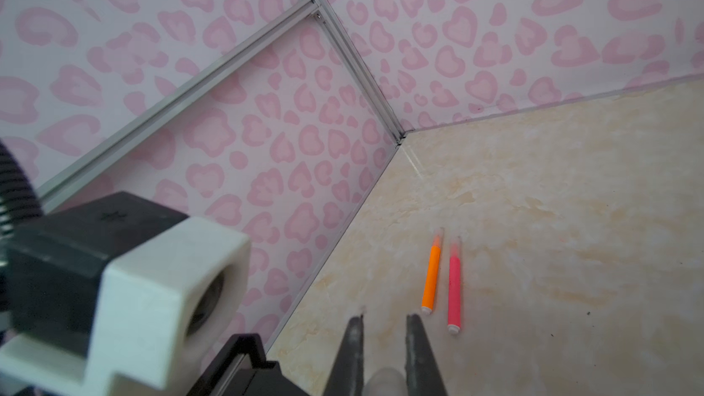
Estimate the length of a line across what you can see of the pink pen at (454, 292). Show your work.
True size ≈ 12.9 cm
Edges: (454, 239), (454, 333)
Size in the image = 333 − 239 = 94 px
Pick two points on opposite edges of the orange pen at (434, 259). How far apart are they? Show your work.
True size ≈ 13.6 cm
Edges: (426, 313), (440, 227)
Size in the image = √((440 − 426)² + (313 − 227)²) = 87 px
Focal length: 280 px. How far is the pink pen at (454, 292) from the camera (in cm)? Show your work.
Distance = focal length × true size / size in the image = 280 × 12.9 / 94 = 38.4 cm
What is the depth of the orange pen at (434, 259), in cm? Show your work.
Distance = focal length × true size / size in the image = 280 × 13.6 / 87 = 43.8 cm
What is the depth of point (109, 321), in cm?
6.5
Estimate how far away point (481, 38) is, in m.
0.565
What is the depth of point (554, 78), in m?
0.543
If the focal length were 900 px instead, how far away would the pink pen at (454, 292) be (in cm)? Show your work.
Distance = focal length × true size / size in the image = 900 × 12.9 / 94 = 123.5 cm
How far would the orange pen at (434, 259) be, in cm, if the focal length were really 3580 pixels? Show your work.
Distance = focal length × true size / size in the image = 3580 × 13.6 / 87 = 559.6 cm
